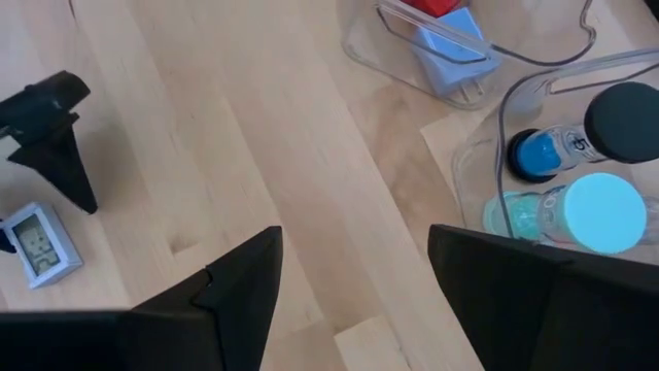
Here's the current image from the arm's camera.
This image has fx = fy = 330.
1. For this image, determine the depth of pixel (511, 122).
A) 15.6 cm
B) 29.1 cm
B)
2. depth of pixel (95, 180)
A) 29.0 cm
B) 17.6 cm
A)
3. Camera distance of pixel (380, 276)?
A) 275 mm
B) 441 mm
A)
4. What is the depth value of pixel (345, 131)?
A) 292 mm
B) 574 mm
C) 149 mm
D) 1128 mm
A)
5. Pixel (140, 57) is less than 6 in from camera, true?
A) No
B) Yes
A)
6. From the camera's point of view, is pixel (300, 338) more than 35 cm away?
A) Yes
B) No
B)
